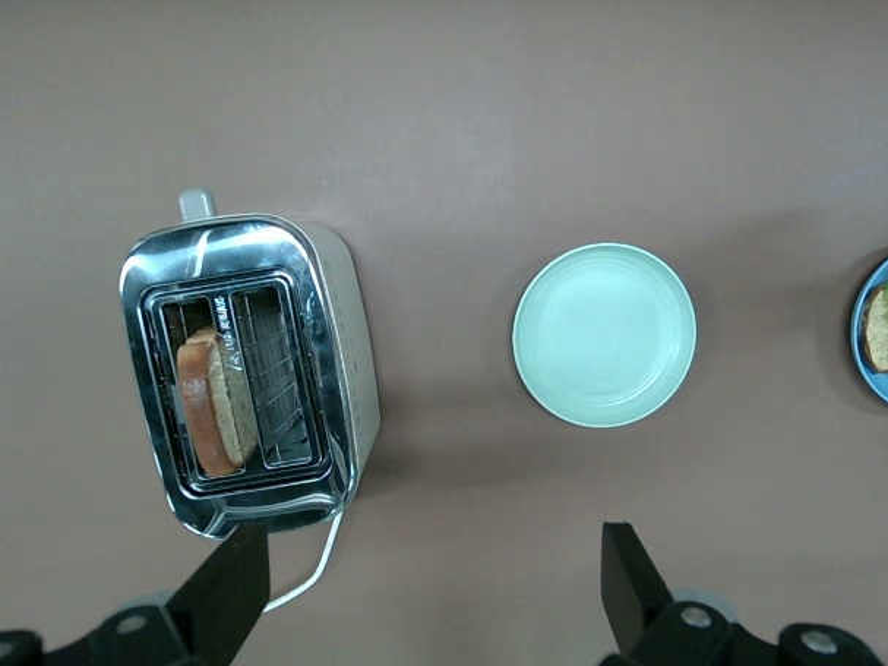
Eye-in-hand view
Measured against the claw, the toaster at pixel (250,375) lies left.
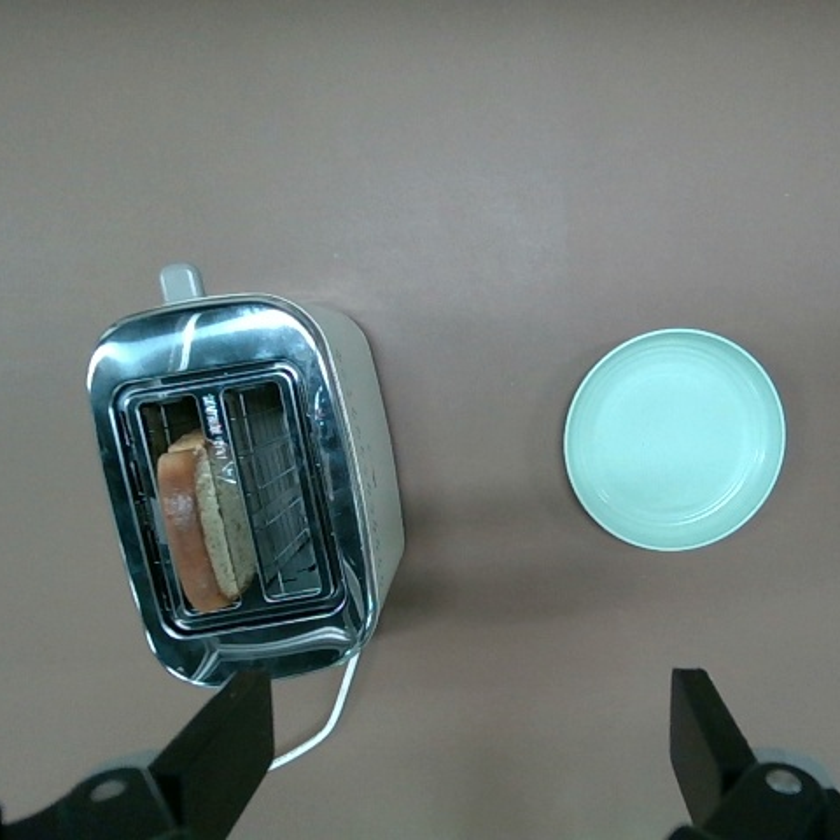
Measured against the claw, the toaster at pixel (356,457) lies left.
